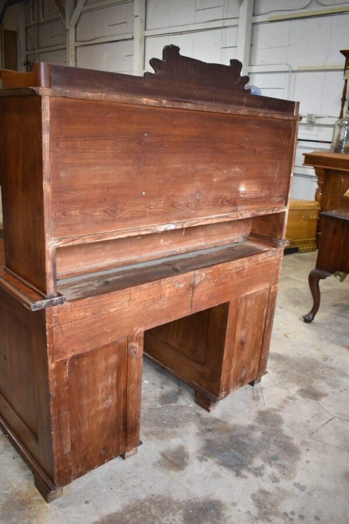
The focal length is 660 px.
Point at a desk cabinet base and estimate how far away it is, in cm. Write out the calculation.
Location: (216, 346)
Endpoints: (166, 369), (272, 318)
Apparent span = sqrt((272 - 166)^2 + (369 - 318)^2) = 118 px
True span ≈ 69.6 cm
Distance = focal length * true span / apparent span = 660 * 69.6 / 118 = 389.3 cm
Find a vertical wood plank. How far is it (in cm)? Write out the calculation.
Location: (134, 392)
Endpoints: (130, 454), (136, 333)
Apparent span = sqrt((136 - 130)^2 + (454 - 333)^2) = 121 px
True span ≈ 61.1 cm
Distance = focal length * true span / apparent span = 660 * 61.1 / 121 = 333.3 cm
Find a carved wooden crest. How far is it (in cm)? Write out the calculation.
Location: (198, 71)
Endpoints: (150, 62), (248, 81)
Apparent span = sqrt((248 - 150)^2 + (81 - 62)^2) = 100 px
True span ≈ 47.0 cm
Distance = focal length * true span / apparent span = 660 * 47.0 / 100 = 310.2 cm
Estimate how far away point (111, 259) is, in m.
3.273
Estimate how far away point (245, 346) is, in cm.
388.7
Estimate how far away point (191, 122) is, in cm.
313.7
